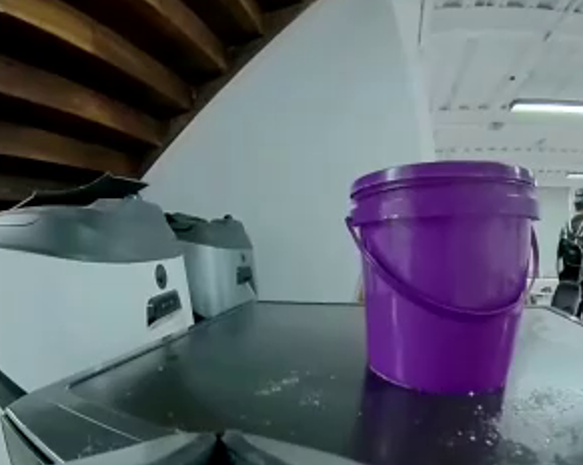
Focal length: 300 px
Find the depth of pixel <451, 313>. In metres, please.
Maybe 0.211 m.
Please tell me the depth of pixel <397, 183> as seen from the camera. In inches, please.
That's 9.3 in.
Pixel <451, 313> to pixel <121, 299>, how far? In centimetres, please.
Best guess: 47.6 cm.
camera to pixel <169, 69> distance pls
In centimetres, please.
That's 140.1 cm.
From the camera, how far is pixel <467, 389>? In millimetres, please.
208 mm, roughly.
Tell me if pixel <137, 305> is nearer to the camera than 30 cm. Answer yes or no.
no
